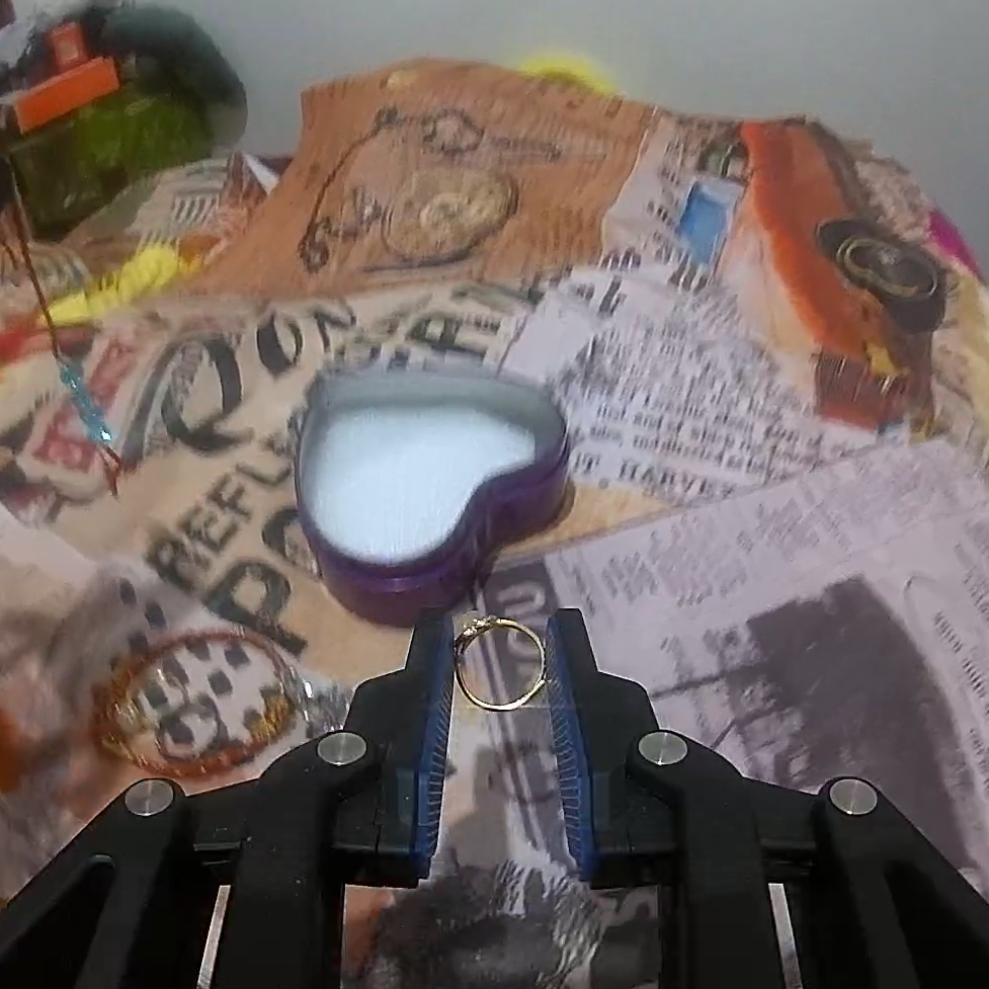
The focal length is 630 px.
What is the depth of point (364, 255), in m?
0.541
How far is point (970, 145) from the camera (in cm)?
94.4
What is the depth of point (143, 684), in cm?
17.3
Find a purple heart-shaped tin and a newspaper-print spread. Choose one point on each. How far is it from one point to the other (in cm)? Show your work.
Purple heart-shaped tin: pixel (428, 487), depth ≈ 21.8 cm
Newspaper-print spread: pixel (815, 577), depth ≈ 20.1 cm
Offset in the image plane ≈ 14.2 cm
Depth offset = 21.8 - 20.1 = 1.7 cm
Straight-line distance = √(offset in the image plane² + depth offset²) = √(14.2² + 1.7²) = 14.3 cm
